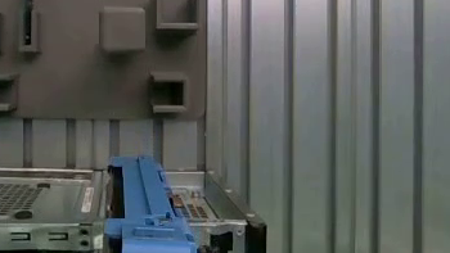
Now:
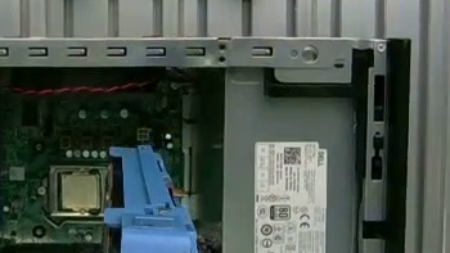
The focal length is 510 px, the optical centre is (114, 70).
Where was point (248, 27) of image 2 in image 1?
[160, 151]
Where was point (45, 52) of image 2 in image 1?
out of view
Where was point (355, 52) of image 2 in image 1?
[213, 237]
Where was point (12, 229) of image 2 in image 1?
out of view
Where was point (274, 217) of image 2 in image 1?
out of view
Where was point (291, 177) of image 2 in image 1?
out of view
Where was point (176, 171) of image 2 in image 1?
out of view
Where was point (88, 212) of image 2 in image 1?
out of view
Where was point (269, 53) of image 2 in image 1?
hidden
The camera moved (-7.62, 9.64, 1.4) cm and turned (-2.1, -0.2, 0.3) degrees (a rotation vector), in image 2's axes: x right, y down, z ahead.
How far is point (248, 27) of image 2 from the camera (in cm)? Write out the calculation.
Same point in image 1: (160, 151)
Lens distortion: small
Corrected for the turn = (160, 151) rotated by (2.1, 0.2, -0.3) degrees = (162, 132)
Shift in y = 132 - 27 = 105 px
Pixels from centre = 132 - 70 = 62 px
Depth = (focal length · move down - pixels from centre · move ahead) / shift = (510 · 9.64 - 62 · 1.4) / 105 = (4916.4 - 86.8) / 105 = 4829.6 / 105 = 46.0 cm
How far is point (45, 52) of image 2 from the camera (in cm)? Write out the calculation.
Same point in image 1: out of view, so can't triangulate
Depth ≈ 28.4 cm
